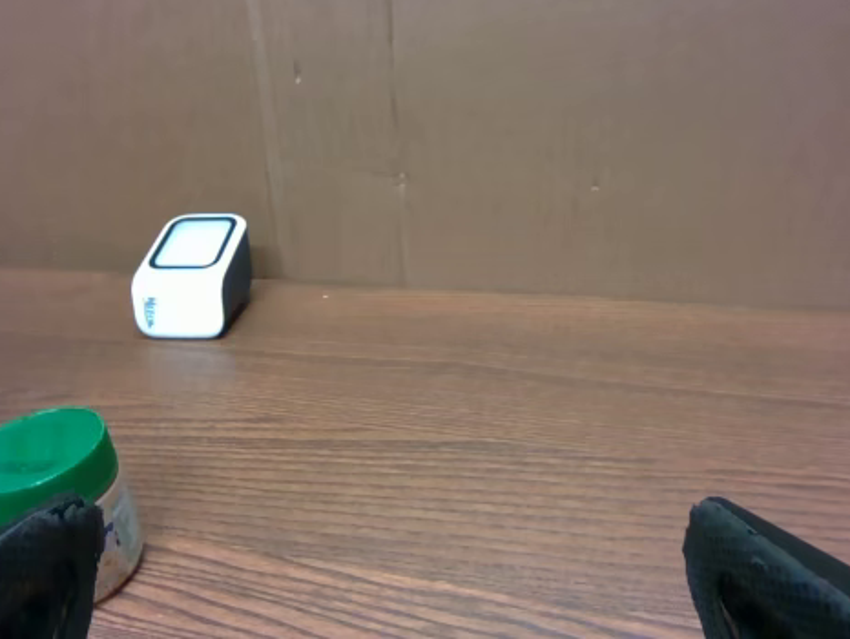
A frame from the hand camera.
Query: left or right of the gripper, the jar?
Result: left
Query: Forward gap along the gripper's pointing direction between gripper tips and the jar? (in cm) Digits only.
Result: 15.1
